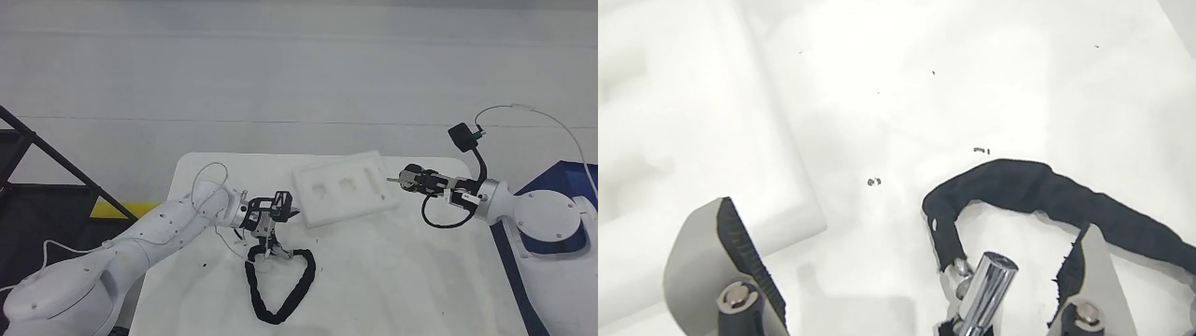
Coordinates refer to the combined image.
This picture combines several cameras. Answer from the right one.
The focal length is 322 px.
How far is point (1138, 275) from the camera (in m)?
0.20
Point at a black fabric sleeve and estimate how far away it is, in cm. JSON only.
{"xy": [1177, 244], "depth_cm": 19.3}
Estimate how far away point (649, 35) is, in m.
0.23
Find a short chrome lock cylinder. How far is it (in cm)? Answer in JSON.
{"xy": [984, 295], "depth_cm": 15.3}
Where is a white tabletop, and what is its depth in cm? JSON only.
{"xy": [976, 20], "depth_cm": 27.6}
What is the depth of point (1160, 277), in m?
0.20
